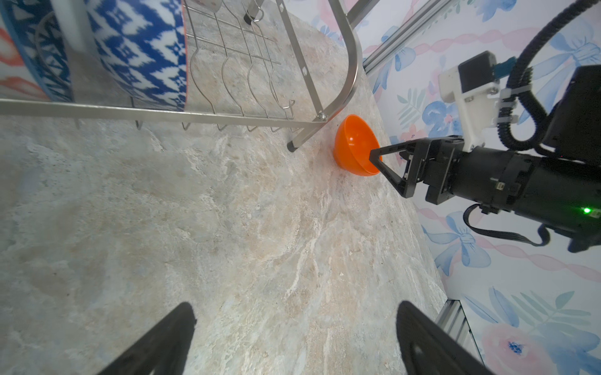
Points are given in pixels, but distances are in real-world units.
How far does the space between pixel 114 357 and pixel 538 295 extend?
761 millimetres

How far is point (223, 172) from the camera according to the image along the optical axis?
25.2 cm

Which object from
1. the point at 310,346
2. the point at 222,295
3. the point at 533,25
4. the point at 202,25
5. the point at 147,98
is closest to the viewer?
the point at 147,98

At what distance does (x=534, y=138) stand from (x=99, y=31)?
13.86 inches

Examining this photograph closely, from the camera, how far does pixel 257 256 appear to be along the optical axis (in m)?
0.247

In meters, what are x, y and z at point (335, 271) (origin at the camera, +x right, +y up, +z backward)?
(0.060, -0.115, -0.320)

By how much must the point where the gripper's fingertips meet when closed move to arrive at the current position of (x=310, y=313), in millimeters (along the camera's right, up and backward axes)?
(18, -97, -173)

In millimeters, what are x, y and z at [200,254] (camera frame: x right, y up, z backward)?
(-95, -59, -209)

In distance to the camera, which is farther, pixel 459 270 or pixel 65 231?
pixel 459 270

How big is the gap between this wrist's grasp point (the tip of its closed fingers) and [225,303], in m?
0.145

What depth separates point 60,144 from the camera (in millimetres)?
169

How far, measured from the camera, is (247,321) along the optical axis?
21.8 cm

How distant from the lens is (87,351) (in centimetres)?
14.6

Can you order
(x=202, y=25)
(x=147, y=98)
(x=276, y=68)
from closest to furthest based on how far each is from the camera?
(x=147, y=98) < (x=202, y=25) < (x=276, y=68)

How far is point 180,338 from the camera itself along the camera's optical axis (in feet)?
0.269

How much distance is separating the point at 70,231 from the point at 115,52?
12.9 cm

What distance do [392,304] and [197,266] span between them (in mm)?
351

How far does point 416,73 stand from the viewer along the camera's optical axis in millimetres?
624

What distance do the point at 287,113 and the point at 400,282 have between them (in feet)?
1.246

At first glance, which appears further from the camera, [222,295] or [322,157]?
[322,157]

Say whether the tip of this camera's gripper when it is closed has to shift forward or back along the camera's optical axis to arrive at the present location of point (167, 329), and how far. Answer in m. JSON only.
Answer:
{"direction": "back", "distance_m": 0.020}

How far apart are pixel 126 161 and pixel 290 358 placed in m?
0.255

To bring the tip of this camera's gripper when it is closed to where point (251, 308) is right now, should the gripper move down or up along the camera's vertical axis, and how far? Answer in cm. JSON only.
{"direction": "down", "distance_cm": 6.7}

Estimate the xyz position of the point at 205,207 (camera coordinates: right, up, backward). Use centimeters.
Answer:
(-9.8, -1.6, -22.6)

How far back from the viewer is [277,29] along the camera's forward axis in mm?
417

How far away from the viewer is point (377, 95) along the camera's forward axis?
0.718 m

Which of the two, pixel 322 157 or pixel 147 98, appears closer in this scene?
pixel 147 98
